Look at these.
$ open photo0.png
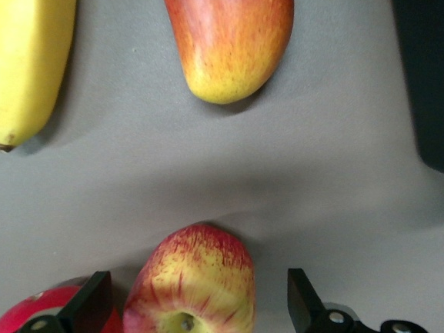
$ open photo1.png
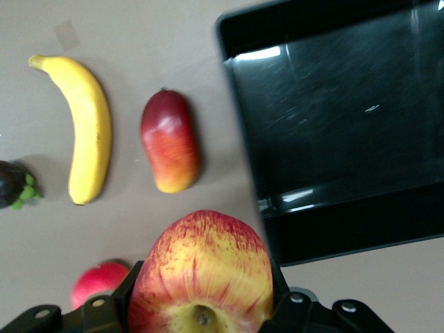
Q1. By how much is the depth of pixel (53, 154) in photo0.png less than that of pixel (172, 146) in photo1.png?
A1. 102 mm

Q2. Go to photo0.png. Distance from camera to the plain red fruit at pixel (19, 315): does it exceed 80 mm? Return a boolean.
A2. true

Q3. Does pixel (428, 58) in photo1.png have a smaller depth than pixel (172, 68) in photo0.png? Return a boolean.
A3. false

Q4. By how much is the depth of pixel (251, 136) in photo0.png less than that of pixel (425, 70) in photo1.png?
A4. 122 mm

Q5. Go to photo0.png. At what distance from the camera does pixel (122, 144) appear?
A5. 187 mm

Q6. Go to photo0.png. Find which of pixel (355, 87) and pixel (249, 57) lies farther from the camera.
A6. pixel (355, 87)

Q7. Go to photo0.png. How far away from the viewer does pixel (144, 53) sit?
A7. 178 mm

